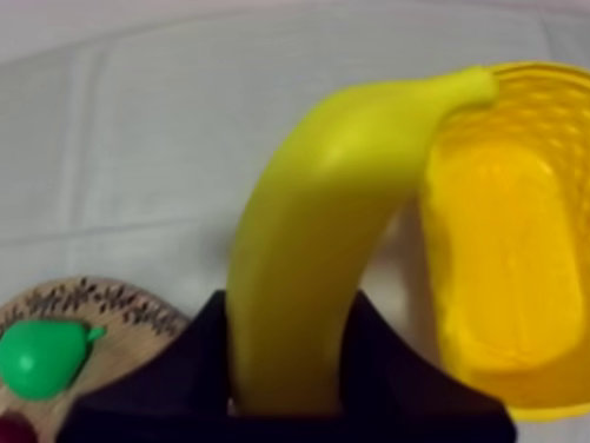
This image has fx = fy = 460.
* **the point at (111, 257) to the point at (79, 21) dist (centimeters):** 26.3
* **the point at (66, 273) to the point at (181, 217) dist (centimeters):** 11.5
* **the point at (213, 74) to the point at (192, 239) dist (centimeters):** 15.0
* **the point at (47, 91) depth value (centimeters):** 40.2
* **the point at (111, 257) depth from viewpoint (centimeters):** 35.6
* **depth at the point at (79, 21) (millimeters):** 417
